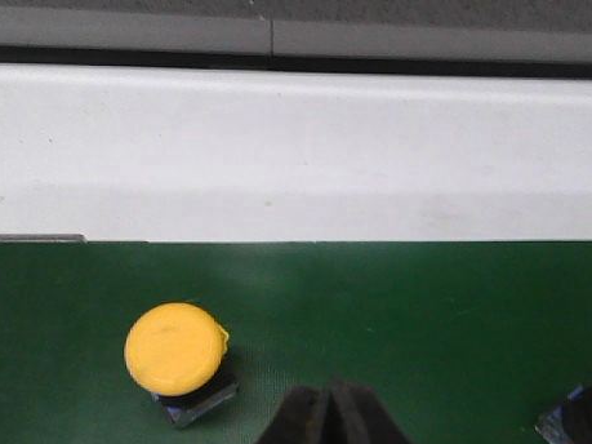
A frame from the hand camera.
Prompt: Between the yellow button at column 176, row 342 and the image centre, which has the larger pixel x-coordinate, the centre or the object?
Response: The centre.

Prompt: Suppose a half-photo thumbnail must include the yellow button at column 176, row 342. Which half, left or right, should it show?
Response: Left.

